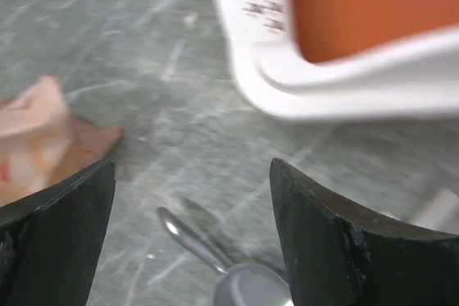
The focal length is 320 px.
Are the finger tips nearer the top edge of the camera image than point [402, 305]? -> Yes.
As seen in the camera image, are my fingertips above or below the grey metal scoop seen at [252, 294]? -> Above.
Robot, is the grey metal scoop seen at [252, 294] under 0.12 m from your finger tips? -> No.
